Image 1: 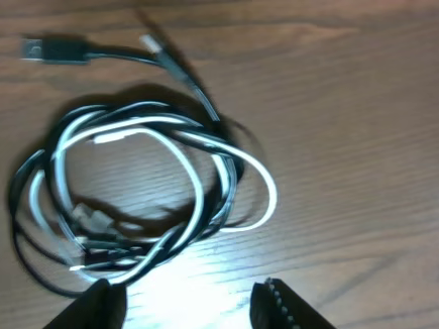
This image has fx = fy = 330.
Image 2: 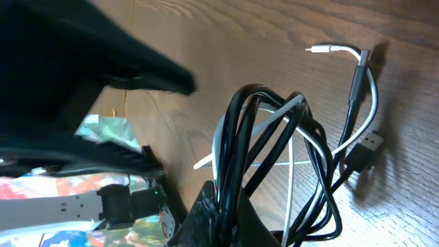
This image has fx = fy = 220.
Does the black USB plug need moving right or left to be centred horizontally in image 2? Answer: left
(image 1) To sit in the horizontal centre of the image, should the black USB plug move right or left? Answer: right
